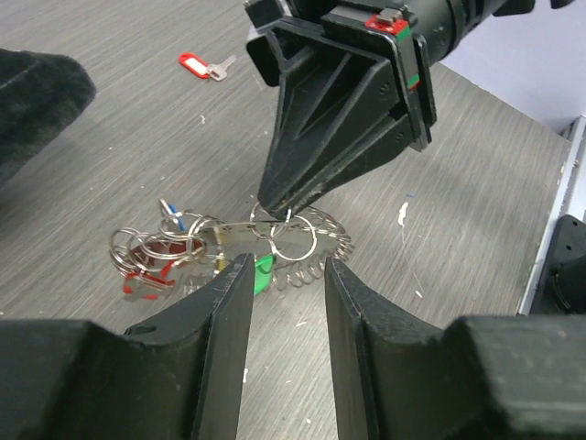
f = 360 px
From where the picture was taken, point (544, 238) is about 17 in away.
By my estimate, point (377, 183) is 16 in from the camera.
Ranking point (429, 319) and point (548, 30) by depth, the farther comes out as point (548, 30).
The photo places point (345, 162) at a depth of 6 in.
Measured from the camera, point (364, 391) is 3 in away.
